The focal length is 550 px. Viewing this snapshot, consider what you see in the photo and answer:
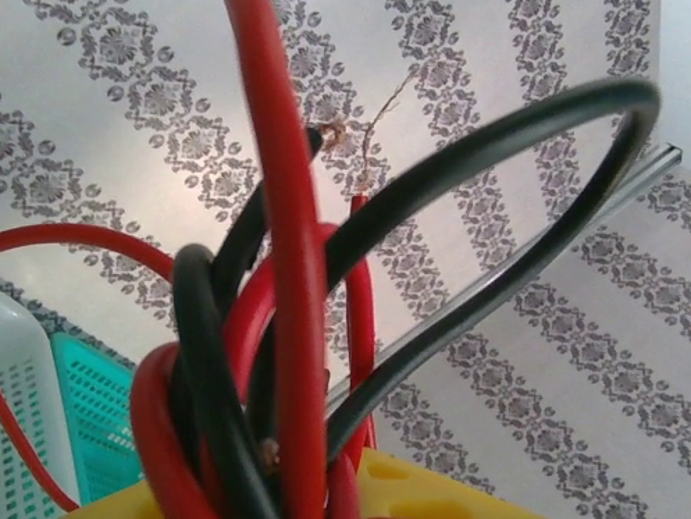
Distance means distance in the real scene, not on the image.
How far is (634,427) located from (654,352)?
11.2 centimetres

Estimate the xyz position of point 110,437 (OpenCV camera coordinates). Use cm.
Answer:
(-29.0, 22.0, 64.5)

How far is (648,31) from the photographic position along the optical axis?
0.775m

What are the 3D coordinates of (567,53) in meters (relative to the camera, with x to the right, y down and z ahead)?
(0.282, -0.261, 0.724)

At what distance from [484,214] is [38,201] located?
598mm

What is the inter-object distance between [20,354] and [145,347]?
7.26 inches

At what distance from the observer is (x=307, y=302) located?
54 mm

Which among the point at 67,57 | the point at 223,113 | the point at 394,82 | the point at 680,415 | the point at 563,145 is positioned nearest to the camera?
the point at 67,57

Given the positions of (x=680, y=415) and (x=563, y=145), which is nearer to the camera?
(x=680, y=415)

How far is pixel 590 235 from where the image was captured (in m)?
0.920

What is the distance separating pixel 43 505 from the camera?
1.244 feet

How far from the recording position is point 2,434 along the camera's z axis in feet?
1.400

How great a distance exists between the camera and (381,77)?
0.604m

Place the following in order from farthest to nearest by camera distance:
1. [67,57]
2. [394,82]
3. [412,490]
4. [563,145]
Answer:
[563,145] > [394,82] > [67,57] > [412,490]

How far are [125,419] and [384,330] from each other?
1.349 ft

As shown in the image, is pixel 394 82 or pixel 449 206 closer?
pixel 394 82

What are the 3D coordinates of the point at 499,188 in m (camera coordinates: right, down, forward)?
(0.221, -0.102, 0.813)

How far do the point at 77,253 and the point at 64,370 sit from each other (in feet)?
0.394

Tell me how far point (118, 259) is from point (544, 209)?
2.128 feet

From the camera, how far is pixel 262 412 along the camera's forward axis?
0.068 m

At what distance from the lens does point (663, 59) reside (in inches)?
32.12

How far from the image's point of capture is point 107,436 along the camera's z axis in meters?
0.640
